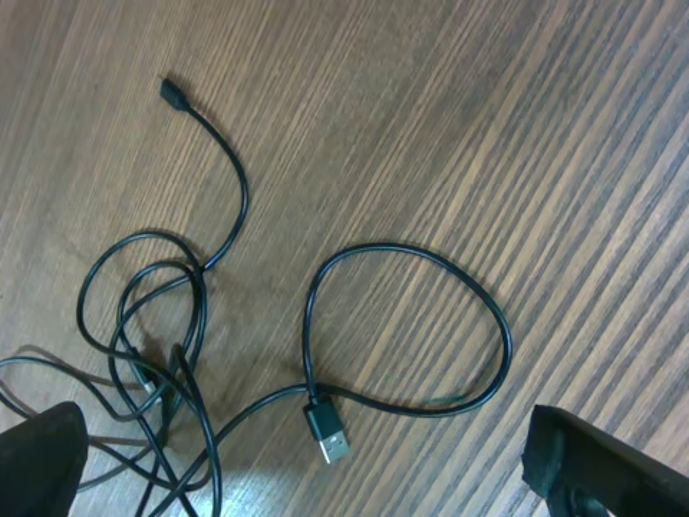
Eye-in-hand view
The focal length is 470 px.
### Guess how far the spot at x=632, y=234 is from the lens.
The depth is 18.0 centimetres.

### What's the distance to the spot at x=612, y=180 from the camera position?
It's about 18.1 centimetres away.

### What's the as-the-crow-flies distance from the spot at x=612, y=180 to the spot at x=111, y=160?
Roughly 25.5 centimetres.

